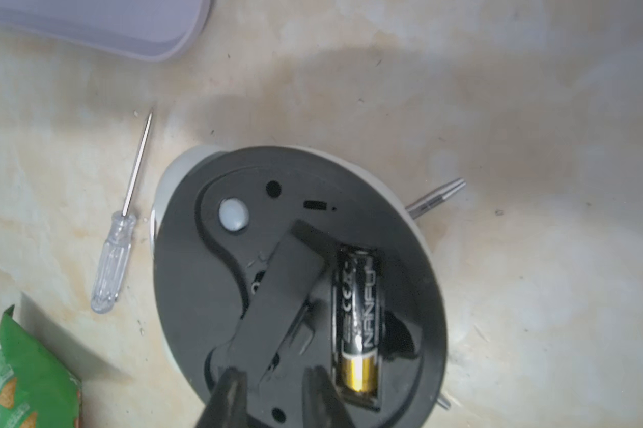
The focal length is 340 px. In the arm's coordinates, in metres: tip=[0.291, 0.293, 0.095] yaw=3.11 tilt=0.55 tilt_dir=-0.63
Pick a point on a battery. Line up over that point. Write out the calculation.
Battery: pixel (359, 317)
Going straight down, the gripper lands at: (313, 318)
Offset right in the image ≈ 0.016 m
Offset up in the image ≈ 0.005 m
Image right, in the arm's axes = (cos(yaw), sin(yaw)) = (cos(3.11), sin(3.11)) = (-1.000, 0.032)
Image up, in the arm's axes = (-sin(yaw), cos(yaw)) = (-0.032, -1.000)
Move = offset right * image right + offset up * image up = 0.016 * (-1.000, 0.032) + 0.005 * (-0.032, -1.000) = (-0.016, -0.004) m
New position = tip + move = (0.291, 0.293) + (-0.016, -0.004) = (0.275, 0.289) m
Length of the move = sqrt((-0.016)^2 + (-0.004)^2) = 0.016 m
Lined up before the move (within 0.02 m)? 0.016 < 0.02, so yes
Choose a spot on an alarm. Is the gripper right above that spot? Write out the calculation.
Alarm: pixel (191, 301)
Going straight down, the gripper lands at: (313, 318)
Offset right in the image ≈ -0.051 m
Offset up in the image ≈ -0.005 m (measured parallel to the ground, though from here the point appears above the landing spot)
Image right, in the arm's axes = (cos(yaw), sin(yaw)) = (cos(3.11), sin(3.11)) = (-1.000, 0.032)
Image up, in the arm's axes = (-sin(yaw), cos(yaw)) = (-0.032, -1.000)
Move = offset right * image right + offset up * image up = -0.051 * (-1.000, 0.032) + (-0.005) * (-0.032, -1.000) = (0.051, 0.003) m
New position = tip + move = (0.291, 0.293) + (0.051, 0.003) = (0.342, 0.296) m
Length of the move = sqrt(0.051^2 + 0.003^2) = 0.051 m
Lined up (within 0.02 m)? 0.051 >= 0.02, so no
